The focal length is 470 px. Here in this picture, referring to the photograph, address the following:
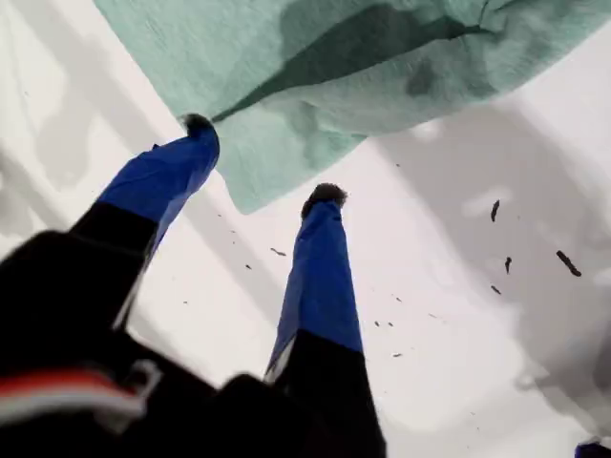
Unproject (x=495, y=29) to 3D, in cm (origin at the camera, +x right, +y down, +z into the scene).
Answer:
(7.4, -7.6, 17.9)

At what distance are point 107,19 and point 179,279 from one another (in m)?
0.183

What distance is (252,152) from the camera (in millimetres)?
267

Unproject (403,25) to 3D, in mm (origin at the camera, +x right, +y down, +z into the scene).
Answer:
(42, -86, 198)

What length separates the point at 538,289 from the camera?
9.10 inches

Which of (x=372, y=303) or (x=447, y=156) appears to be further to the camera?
(x=372, y=303)

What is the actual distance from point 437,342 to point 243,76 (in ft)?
0.613

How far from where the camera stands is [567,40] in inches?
6.73

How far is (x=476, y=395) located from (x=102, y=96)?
297 millimetres

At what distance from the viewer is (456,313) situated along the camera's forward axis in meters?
0.262

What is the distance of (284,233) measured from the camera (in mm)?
290

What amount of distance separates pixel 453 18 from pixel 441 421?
24.7 cm

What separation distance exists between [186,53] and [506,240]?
19.2 centimetres

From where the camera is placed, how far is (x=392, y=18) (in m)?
0.198

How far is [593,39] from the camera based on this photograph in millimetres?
172

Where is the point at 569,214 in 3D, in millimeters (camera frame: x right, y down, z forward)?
(116, -7, 206)

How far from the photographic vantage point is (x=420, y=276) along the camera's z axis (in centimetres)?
26.0

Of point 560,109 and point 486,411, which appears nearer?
point 560,109

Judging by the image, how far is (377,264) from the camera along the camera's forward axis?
27.0cm

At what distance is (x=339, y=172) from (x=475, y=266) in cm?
8.6
